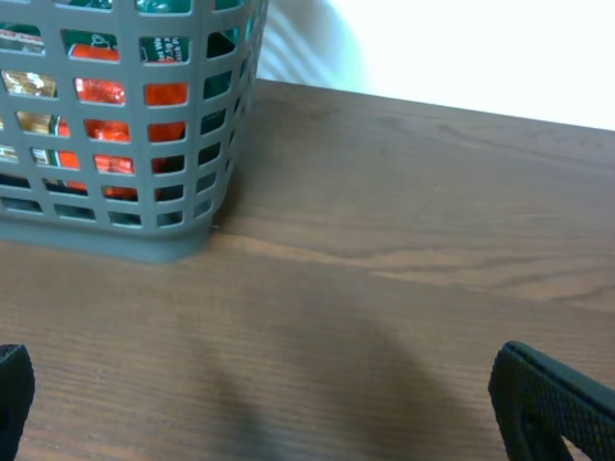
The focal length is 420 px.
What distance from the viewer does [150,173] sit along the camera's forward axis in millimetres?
239

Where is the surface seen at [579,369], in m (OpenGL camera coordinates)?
(0.182, -0.094, -0.298)

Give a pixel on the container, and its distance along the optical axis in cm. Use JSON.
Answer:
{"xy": [53, 219], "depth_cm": 27.2}

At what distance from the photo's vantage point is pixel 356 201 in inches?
15.95

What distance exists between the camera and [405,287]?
330mm

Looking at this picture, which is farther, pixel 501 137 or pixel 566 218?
pixel 501 137

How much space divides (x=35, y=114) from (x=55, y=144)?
0.73 inches

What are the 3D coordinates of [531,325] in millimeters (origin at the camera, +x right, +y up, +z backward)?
(163, -70, -321)

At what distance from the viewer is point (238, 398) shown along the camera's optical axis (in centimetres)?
24.1

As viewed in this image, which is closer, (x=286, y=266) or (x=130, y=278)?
(x=130, y=278)

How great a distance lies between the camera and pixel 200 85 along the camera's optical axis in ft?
0.709

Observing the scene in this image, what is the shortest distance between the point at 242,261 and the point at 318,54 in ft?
1.222

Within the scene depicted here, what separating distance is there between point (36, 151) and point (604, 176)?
577mm

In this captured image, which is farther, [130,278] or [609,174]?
[609,174]

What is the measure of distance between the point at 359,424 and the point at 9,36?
275 millimetres

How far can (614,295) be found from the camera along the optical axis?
360 millimetres

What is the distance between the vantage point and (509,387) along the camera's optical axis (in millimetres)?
92

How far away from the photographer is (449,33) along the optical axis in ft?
1.803
